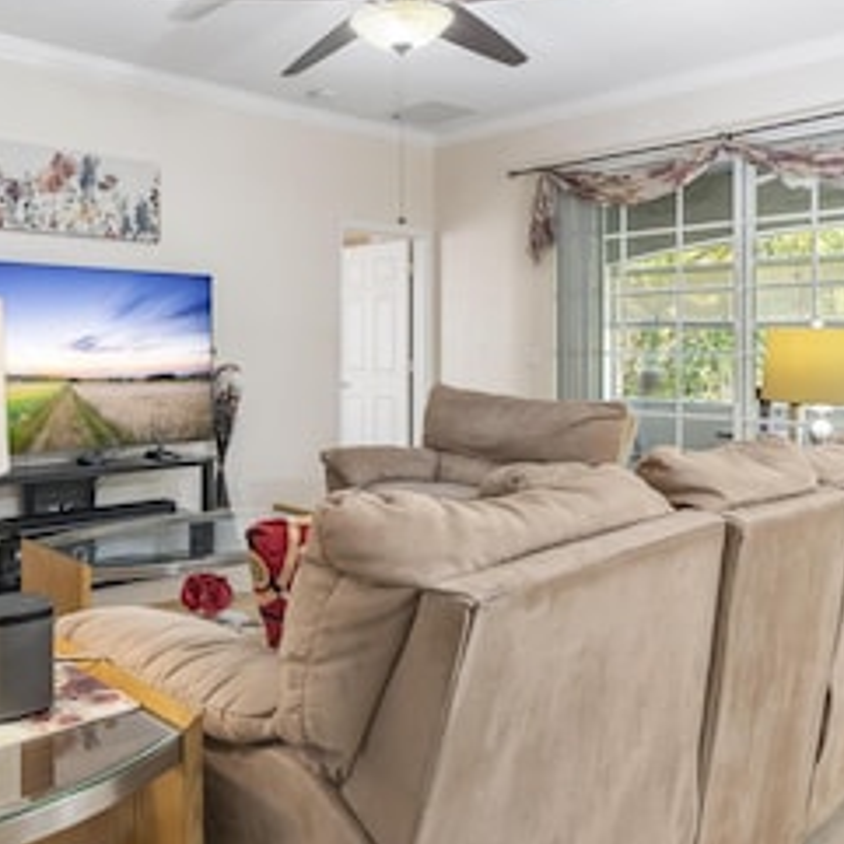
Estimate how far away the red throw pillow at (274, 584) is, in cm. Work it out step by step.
Edges: (305, 514), (270, 647)
Actual size ≈ 29.8 cm
Apparent size = √((305 − 270)² + (647 − 514)²) = 138 px
Focal length ≈ 960 px
Distance = focal length × actual size ÷ apparent size = 960 × 29.8 ÷ 138 = 207.3 cm
